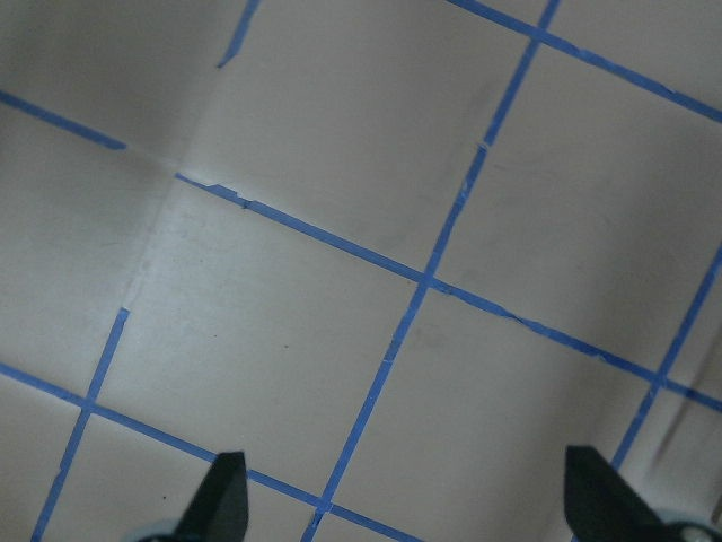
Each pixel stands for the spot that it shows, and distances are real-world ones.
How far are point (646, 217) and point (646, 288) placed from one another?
0.065m

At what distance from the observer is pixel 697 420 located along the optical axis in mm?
488

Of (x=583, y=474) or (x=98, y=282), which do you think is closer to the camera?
(x=583, y=474)

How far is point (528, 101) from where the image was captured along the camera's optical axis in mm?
465

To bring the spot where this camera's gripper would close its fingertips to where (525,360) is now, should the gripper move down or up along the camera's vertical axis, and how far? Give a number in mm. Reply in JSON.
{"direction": "down", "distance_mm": 27}

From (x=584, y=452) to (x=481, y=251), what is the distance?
35.0 centimetres

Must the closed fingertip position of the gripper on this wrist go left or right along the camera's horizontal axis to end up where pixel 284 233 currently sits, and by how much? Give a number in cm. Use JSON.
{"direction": "left", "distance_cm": 8.7}

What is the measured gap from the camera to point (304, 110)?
47.1cm

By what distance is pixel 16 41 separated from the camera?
472mm

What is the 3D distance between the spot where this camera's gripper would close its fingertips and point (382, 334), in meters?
0.328

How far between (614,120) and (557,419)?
27.9 centimetres

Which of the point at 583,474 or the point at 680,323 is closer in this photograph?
the point at 583,474

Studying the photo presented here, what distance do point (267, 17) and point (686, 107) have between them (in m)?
0.382

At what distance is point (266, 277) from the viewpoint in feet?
1.594

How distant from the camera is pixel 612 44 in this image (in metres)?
0.459

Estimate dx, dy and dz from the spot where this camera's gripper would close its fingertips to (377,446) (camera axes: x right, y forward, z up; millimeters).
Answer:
(-2, 338, -111)

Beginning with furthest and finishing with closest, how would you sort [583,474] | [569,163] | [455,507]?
1. [455,507]
2. [569,163]
3. [583,474]

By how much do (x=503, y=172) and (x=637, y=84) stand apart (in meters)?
0.140

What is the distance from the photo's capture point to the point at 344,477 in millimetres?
501

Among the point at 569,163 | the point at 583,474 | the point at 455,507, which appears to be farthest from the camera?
the point at 455,507

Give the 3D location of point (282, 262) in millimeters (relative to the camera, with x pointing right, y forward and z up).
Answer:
(-79, 484, 5)

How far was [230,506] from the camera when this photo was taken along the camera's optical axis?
0.422ft

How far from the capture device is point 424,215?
47.7 cm

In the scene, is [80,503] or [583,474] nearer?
[583,474]

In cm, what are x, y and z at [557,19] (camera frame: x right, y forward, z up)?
(16.8, 45.9, 21.8)

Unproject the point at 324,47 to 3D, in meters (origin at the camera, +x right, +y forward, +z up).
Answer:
(-0.039, 0.466, 0.196)

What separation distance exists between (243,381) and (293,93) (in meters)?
0.271
